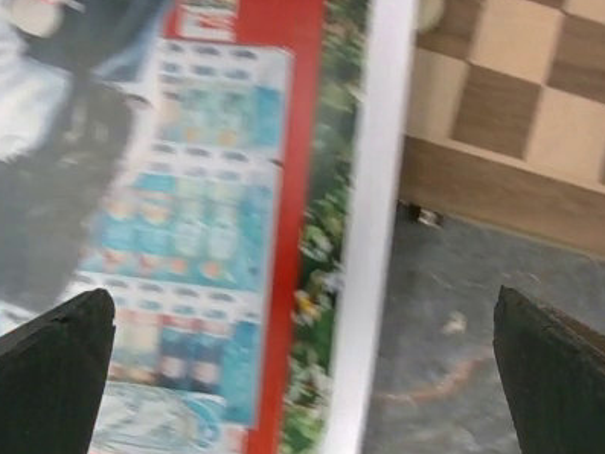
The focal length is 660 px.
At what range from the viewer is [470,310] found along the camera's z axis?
273mm

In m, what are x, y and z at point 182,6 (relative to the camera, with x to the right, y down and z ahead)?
(-0.040, -0.074, 0.219)

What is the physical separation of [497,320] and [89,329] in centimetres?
8.8

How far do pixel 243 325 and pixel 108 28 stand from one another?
0.365ft

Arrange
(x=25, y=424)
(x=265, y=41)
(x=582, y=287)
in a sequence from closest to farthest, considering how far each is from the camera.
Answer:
(x=25, y=424), (x=265, y=41), (x=582, y=287)

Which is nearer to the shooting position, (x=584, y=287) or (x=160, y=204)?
(x=160, y=204)

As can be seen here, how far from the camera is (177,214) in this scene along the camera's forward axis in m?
0.228

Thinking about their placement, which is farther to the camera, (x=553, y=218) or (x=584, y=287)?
(x=584, y=287)

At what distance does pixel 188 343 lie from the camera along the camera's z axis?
0.767 ft

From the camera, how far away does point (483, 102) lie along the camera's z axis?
0.815ft

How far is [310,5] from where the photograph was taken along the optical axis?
21.4 cm

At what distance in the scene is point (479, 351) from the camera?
10.76 inches

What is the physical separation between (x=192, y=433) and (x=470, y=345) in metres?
0.118

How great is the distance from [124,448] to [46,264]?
0.073 m

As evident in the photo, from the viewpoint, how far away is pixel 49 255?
232mm

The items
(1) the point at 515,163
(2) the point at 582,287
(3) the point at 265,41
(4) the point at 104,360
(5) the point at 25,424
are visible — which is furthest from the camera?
(2) the point at 582,287

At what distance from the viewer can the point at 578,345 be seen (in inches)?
4.15

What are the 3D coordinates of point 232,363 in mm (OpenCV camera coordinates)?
(-25, 48, 234)

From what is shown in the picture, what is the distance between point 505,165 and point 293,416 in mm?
122

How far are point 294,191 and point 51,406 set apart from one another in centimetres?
12.4

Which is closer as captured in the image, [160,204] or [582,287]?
[160,204]

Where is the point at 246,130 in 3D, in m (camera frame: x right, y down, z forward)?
(-0.019, -0.033, 0.222)

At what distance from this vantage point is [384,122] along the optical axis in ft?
0.708
